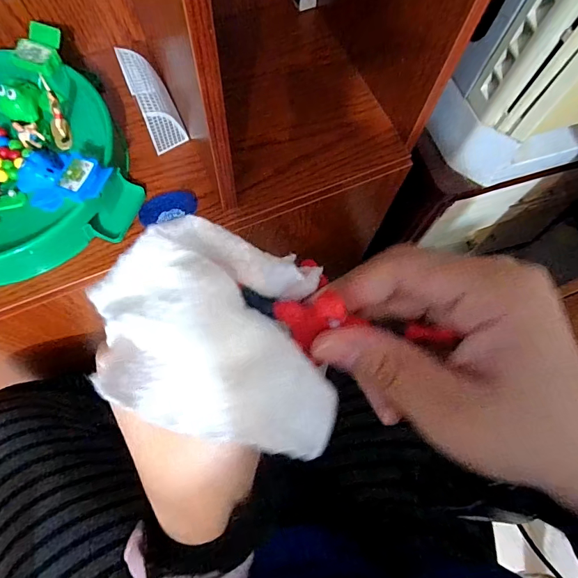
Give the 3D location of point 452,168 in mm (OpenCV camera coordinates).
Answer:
(248, -182, 604)

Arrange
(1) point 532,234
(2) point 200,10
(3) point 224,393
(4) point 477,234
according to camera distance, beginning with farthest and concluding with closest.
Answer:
(1) point 532,234
(4) point 477,234
(2) point 200,10
(3) point 224,393

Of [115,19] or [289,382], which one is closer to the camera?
[289,382]

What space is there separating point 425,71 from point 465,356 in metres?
0.44

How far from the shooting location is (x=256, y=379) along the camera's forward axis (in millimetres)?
122

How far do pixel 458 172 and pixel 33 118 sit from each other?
1.893 feet

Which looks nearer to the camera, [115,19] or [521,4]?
[521,4]

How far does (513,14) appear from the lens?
42.5cm

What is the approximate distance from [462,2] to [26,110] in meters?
0.49

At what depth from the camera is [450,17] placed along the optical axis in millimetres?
398

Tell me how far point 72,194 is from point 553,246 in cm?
114.5

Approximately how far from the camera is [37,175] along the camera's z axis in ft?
1.45

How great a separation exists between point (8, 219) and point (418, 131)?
0.51 metres

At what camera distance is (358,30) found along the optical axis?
55.8 cm

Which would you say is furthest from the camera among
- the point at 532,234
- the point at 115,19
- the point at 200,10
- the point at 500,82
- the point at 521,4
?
the point at 532,234

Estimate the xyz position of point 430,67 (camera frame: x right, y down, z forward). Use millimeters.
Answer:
(160, -250, 451)

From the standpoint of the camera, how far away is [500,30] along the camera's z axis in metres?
0.45

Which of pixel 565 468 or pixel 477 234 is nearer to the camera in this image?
pixel 565 468

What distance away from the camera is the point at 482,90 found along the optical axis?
1.642ft

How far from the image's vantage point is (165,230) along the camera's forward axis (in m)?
0.14

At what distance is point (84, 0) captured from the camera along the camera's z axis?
1.675 ft

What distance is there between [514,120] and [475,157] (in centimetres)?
7.8

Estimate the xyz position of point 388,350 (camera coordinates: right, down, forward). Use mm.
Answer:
(35, 21, 138)
